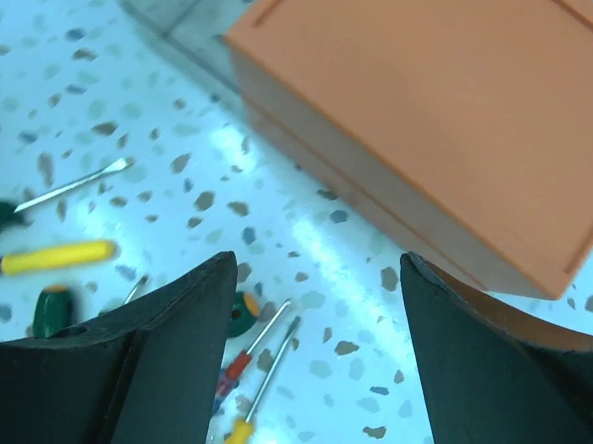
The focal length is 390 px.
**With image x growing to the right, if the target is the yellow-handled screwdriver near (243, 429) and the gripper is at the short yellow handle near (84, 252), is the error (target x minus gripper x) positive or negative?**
positive

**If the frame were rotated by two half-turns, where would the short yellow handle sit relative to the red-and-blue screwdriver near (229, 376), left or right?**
left

